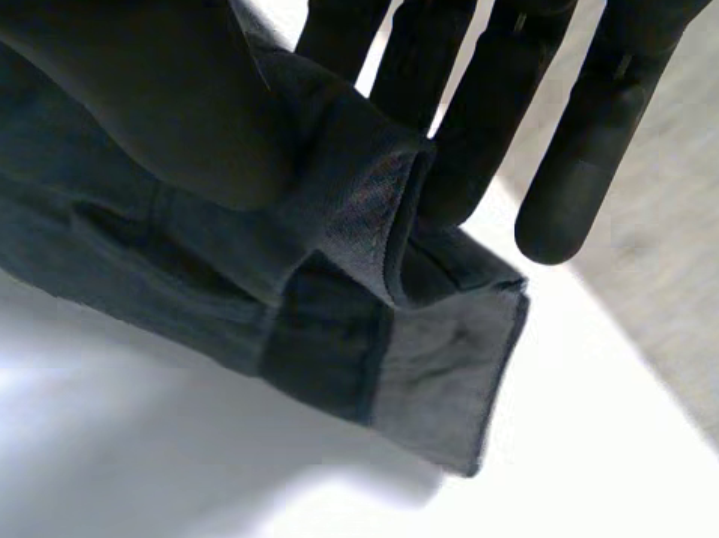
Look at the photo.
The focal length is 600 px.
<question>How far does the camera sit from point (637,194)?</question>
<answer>58.4 cm.</answer>
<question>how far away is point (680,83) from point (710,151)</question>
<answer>6.9 cm.</answer>
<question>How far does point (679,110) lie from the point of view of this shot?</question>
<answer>54.4 cm.</answer>
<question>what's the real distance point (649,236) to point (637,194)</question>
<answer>4.4 cm.</answer>
